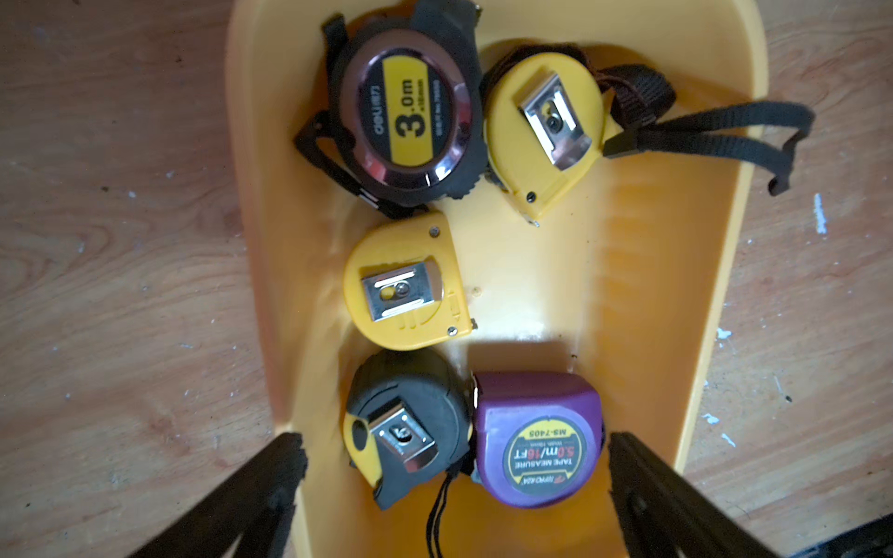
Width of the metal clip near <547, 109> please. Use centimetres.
1.8
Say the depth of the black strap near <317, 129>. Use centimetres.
11.4
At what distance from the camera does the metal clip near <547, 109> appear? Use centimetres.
12.8
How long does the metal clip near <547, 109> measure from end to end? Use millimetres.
34
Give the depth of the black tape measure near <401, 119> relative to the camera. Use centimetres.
11.0
